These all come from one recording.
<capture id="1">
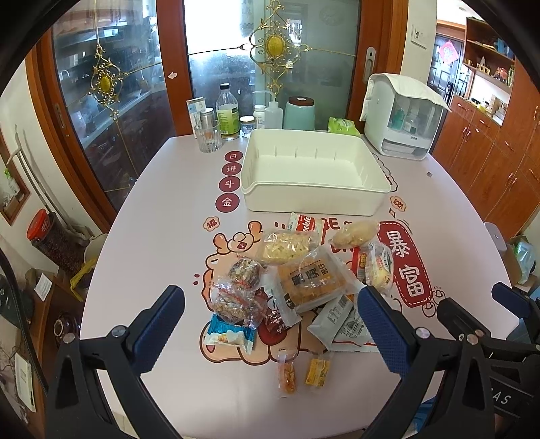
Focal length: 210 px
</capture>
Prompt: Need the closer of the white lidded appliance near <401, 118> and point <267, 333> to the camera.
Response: Point <267, 333>, by the look of it.

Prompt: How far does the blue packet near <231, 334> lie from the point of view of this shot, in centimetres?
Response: 26.5 cm from the camera.

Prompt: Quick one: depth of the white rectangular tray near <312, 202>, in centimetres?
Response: It's about 41.2 cm away.

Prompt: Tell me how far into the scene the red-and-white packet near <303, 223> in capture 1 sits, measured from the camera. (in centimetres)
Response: Maybe 41.0 cm.

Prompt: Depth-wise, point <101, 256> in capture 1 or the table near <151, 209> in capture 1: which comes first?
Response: It looks like point <101, 256> in capture 1 is nearer.

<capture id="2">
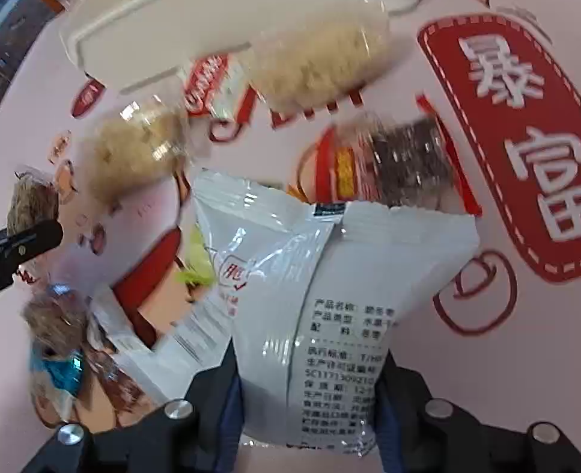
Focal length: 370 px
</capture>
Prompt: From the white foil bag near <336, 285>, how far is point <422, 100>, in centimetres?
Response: It's about 17.1 cm.

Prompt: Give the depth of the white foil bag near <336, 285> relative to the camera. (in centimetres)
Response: About 9.0 cm from the camera.

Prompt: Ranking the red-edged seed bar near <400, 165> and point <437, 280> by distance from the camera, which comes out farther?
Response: The red-edged seed bar near <400, 165>, by depth.

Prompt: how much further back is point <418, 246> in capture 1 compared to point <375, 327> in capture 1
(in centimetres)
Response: Just about 30.4 cm.

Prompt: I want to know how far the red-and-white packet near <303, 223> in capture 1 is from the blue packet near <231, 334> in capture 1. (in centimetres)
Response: About 24.8 cm, straight-line.

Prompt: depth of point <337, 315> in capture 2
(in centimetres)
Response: Looks like 8.8 cm.

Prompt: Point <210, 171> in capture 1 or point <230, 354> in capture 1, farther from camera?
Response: Farther: point <210, 171> in capture 1

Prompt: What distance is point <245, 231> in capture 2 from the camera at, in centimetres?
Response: Point <245, 231> in capture 2 sits about 10.8 cm away.

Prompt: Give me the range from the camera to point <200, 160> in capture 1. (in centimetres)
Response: Estimated at 58.7 cm.

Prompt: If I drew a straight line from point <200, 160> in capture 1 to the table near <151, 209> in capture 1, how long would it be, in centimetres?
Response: Close to 22.3 cm.

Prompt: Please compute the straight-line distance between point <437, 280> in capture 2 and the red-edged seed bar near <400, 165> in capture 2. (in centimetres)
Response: Roughly 10.0 cm.

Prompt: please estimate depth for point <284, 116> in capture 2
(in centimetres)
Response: Roughly 23.9 cm.

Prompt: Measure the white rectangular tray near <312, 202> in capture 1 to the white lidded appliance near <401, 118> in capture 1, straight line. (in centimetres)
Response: Around 48.8 cm.

